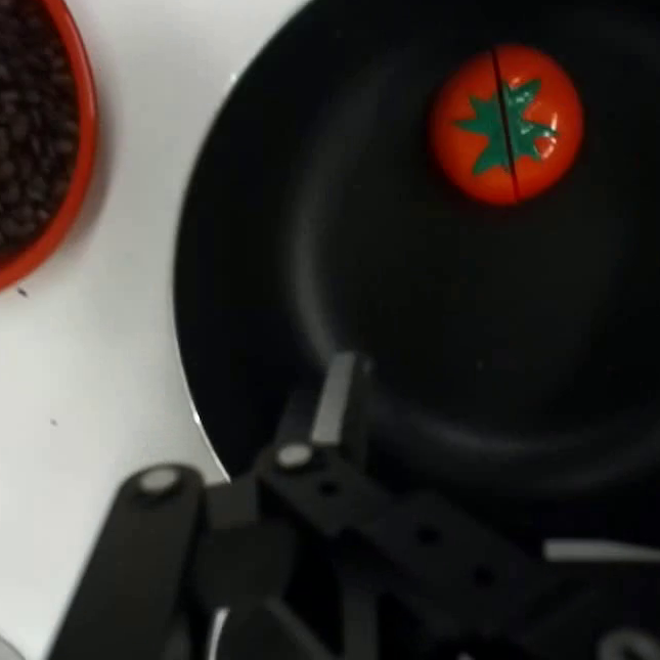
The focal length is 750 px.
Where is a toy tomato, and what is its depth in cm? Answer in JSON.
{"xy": [506, 116], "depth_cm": 29.1}
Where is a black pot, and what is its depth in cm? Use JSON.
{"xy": [578, 320], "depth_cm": 33.7}
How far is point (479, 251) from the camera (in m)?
0.33
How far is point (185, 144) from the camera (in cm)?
33.7
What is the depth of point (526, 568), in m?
0.09
